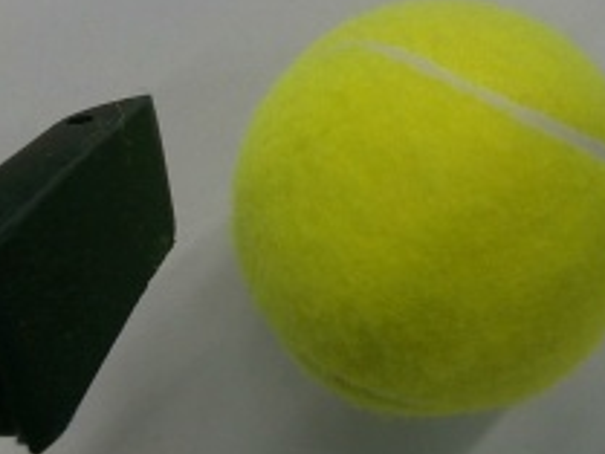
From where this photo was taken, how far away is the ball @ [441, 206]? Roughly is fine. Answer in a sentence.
I'd estimate 7 centimetres.
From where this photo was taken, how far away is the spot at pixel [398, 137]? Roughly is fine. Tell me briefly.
Looks like 7 centimetres.
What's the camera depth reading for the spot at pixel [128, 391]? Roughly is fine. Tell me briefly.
Looks like 13 centimetres.
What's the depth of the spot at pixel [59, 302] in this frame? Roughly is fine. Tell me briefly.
Maybe 8 centimetres.
